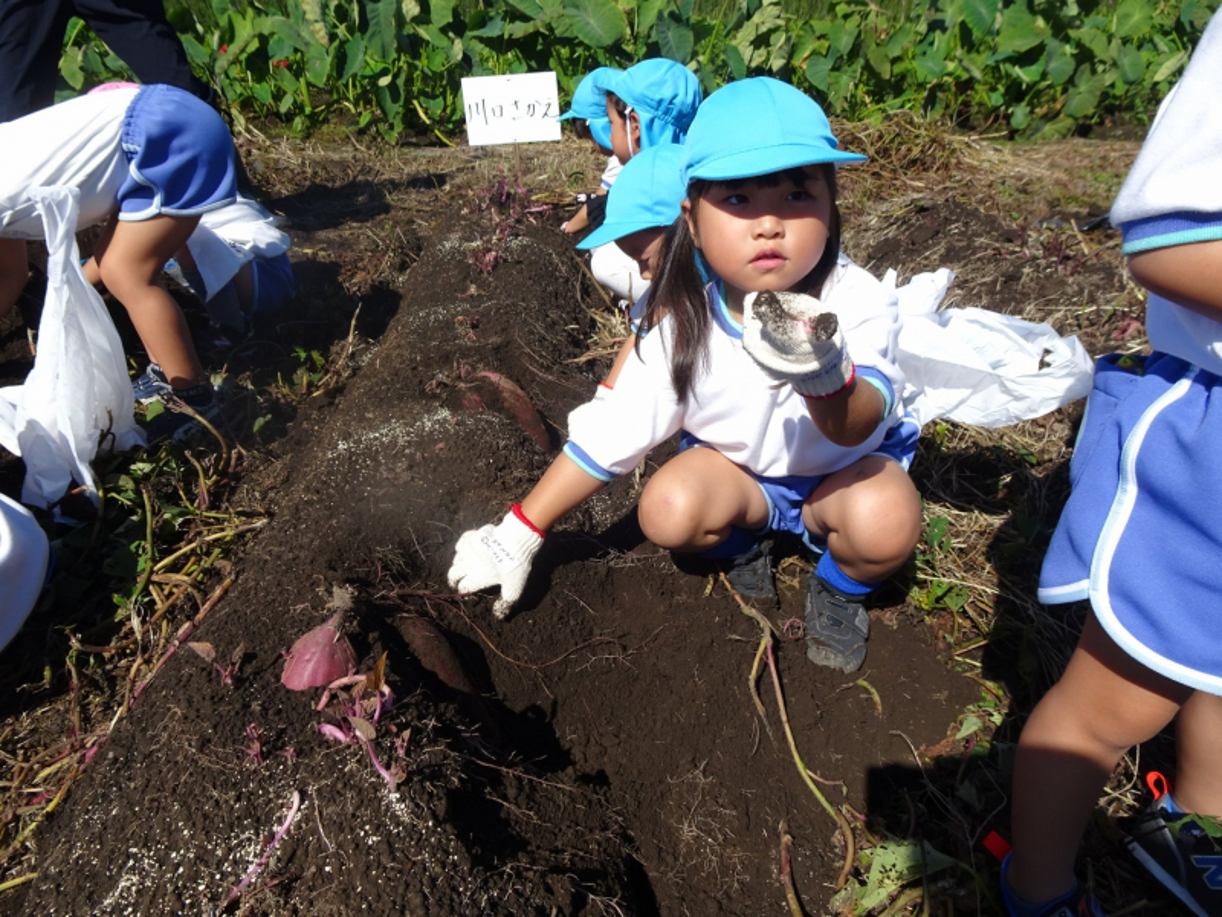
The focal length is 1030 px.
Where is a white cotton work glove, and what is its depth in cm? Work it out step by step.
Position in the image: (796, 343)
Edges: (746, 298), (846, 384)
Size in the image = √((846 - 746)² + (384 - 298)²) = 132 px
True size ≈ 14.0 cm
Distance = focal length × true size / size in the image = 1030 × 14.0 / 132 = 109.2 cm
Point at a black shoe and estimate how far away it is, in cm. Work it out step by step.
Position in the image: (834, 627)
Edges: (814, 573), (850, 671)
Size in the image = √((850 - 814)² + (671 - 573)²) = 104 px
True size ≈ 15.8 cm
Distance = focal length × true size / size in the image = 1030 × 15.8 / 104 = 156.5 cm
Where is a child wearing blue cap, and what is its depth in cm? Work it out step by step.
Position in the image: (747, 385)
Edges: (738, 587), (793, 87)
Size in the image = √((793 - 738)² + (587 - 87)²) = 503 px
True size ≈ 68.6 cm
Distance = focal length × true size / size in the image = 1030 × 68.6 / 503 = 140.5 cm
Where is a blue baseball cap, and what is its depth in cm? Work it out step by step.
Position in the image: (758, 132)
Edges: (688, 138), (866, 156)
Size in the image = √((866 - 688)² + (156 - 138)²) = 179 px
True size ≈ 21.0 cm
Distance = focal length × true size / size in the image = 1030 × 21.0 / 179 = 120.8 cm
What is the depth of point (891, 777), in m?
1.44
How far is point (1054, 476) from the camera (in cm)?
187.4
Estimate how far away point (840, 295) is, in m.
1.35
